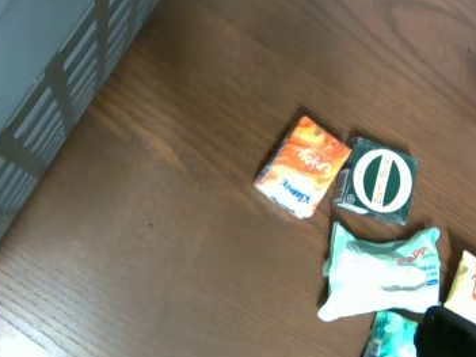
the packet at (x=384, y=273) lateral offset from jaws ... 0.154 m to the right.
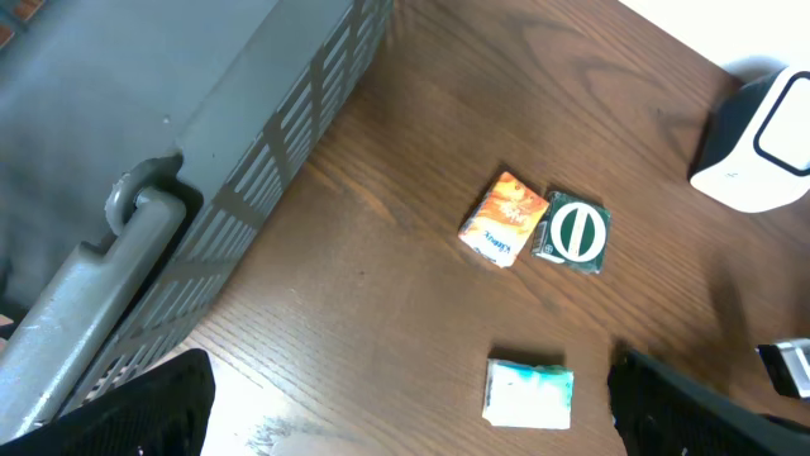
the grey basket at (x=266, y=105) lateral offset from jaws ... 0.061 m to the left.
